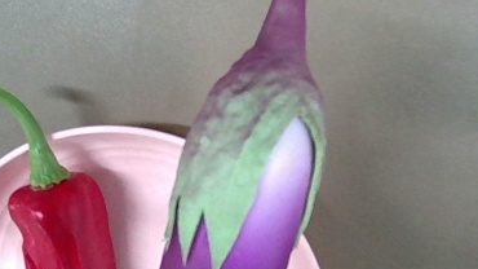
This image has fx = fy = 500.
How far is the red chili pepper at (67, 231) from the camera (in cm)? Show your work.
Real size ≈ 4.1 cm
Edges: (22, 242), (107, 222)
Apparent size = √((107 − 22)² + (242 − 222)²) = 87 px
Distance = focal length × real size ÷ apparent size = 500 × 4.1 ÷ 87 = 23.6 cm
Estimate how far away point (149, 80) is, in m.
0.241
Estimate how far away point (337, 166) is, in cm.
24.3
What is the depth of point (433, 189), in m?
0.241
